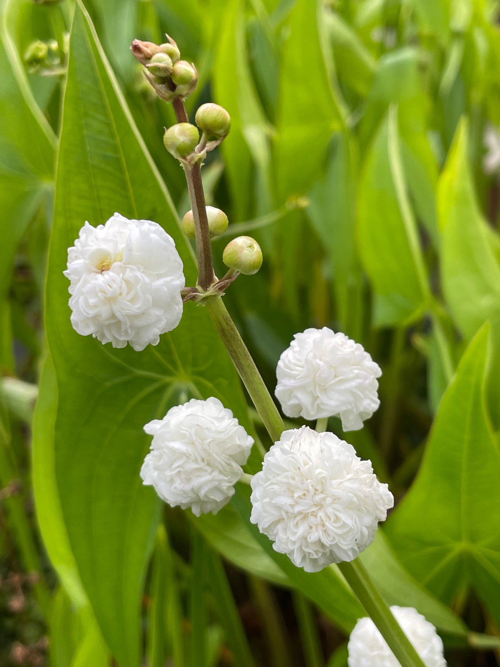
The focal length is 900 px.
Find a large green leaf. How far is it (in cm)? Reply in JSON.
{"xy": [102, 369], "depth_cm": 30.7}
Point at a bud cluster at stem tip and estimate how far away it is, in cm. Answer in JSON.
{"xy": [166, 69], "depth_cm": 23.0}
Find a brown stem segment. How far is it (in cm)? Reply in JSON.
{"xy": [197, 210], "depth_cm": 22.7}
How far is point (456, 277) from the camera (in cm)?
42.0
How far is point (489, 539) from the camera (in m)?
0.35
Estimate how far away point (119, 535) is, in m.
0.34
